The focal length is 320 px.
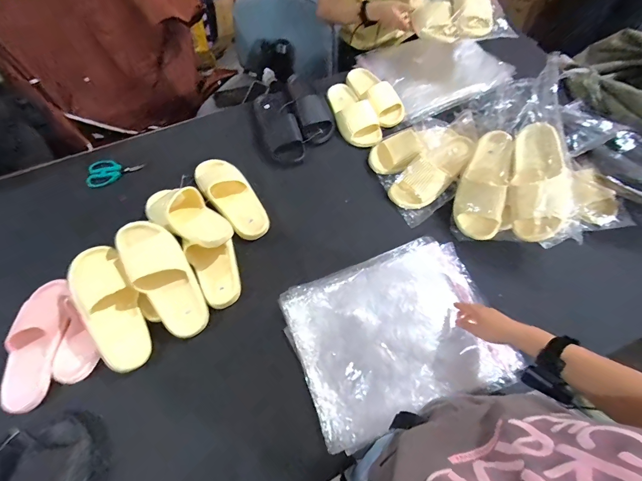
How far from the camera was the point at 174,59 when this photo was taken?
1.289 metres

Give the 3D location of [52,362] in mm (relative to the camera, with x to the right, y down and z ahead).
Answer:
(-546, 249, 656)

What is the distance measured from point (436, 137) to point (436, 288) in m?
0.387

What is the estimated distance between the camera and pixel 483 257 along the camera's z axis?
79.4 centimetres

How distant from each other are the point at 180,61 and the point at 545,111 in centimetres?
128.9

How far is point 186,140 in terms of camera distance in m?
0.928

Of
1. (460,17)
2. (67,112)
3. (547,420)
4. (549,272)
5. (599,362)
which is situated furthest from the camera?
(67,112)

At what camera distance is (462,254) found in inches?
32.03

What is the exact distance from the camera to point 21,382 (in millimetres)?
633

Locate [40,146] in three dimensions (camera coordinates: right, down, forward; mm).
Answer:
(-928, -311, 1068)

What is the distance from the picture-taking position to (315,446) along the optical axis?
2.250 ft

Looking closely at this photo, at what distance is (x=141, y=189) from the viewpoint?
0.928m

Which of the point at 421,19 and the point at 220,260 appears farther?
the point at 421,19

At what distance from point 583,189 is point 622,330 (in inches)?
15.96

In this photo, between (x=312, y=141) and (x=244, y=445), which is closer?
(x=244, y=445)

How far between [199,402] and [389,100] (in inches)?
35.84

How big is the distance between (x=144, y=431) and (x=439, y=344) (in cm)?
62.0

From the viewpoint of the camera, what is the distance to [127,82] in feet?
4.220

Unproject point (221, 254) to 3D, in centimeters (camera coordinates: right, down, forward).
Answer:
(-23.3, 3.3, 75.5)

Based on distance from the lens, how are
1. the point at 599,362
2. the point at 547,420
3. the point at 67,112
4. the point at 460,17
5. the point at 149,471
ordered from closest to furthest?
1. the point at 547,420
2. the point at 599,362
3. the point at 149,471
4. the point at 460,17
5. the point at 67,112

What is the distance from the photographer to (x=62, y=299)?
695 mm

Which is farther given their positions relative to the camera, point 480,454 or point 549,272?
point 549,272

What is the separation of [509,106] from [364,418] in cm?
74.6
